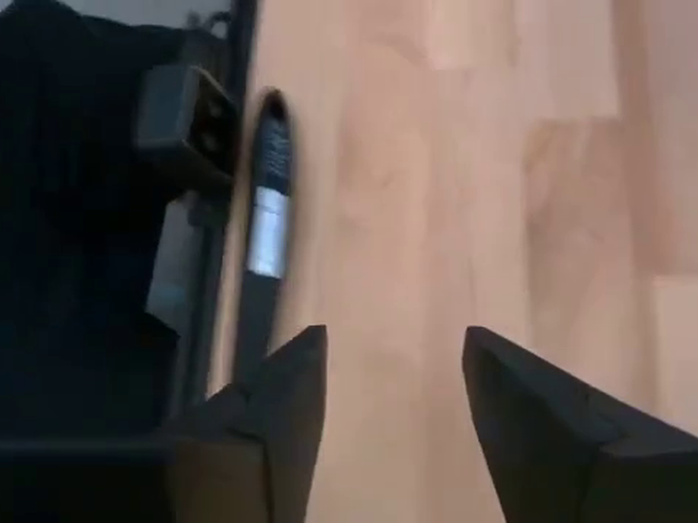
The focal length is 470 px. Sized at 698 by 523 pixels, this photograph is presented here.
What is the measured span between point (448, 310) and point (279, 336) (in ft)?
0.269

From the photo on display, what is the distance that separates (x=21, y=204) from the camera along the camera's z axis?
30.1 cm

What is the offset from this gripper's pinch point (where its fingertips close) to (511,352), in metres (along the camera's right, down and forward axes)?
(0.018, -0.002, -0.020)

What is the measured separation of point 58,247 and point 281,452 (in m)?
0.288

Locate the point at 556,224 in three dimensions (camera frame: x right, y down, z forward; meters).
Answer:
(0.096, -0.017, 0.217)

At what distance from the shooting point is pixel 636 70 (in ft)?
0.752

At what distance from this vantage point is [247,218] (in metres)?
0.228

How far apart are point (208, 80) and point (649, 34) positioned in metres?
0.223

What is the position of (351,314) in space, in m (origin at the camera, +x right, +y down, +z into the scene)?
(0.001, 0.025, 0.226)

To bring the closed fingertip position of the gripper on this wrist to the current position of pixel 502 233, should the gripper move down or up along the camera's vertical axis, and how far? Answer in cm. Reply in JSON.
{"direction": "up", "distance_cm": 3.3}

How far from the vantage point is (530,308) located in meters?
0.209

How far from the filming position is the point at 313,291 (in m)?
0.233

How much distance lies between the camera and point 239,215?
25.3 centimetres

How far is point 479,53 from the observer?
0.252 metres

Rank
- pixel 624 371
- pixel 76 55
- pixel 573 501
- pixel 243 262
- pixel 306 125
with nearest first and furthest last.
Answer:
pixel 573 501 → pixel 624 371 → pixel 243 262 → pixel 306 125 → pixel 76 55

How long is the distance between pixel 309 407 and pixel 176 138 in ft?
0.560

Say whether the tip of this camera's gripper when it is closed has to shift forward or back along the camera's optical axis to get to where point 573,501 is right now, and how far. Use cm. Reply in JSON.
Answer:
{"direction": "back", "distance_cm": 4.6}

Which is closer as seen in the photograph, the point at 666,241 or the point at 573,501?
the point at 573,501

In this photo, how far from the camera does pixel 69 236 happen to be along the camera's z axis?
29.6cm

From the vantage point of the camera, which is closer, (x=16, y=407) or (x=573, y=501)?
(x=573, y=501)

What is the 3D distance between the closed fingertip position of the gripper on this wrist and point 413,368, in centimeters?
11.0

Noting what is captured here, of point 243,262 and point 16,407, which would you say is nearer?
point 243,262

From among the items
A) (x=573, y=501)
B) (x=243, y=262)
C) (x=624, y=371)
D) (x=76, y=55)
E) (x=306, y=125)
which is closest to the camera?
(x=573, y=501)

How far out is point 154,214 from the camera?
0.933ft

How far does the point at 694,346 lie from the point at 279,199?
192 mm

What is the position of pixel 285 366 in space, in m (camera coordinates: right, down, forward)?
(-0.011, 0.018, 0.081)

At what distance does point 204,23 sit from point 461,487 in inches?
11.87
